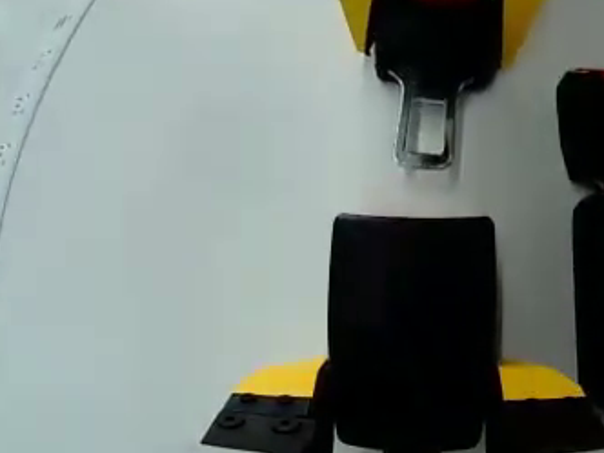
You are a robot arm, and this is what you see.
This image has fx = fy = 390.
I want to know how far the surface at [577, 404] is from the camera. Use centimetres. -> about 6 centimeters
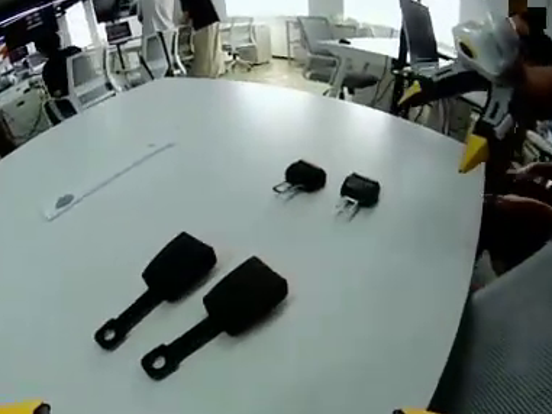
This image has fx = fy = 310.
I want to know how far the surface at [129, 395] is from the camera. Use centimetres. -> about 21 centimeters
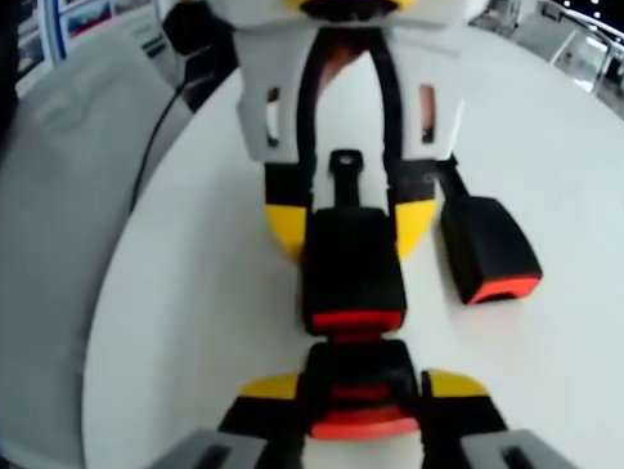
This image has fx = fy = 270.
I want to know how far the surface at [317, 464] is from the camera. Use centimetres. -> about 10 centimeters
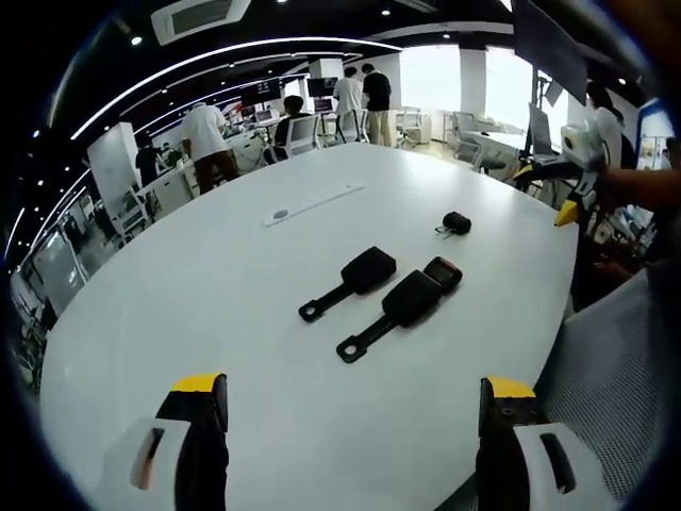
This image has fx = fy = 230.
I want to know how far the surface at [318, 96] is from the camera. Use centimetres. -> about 336 centimeters
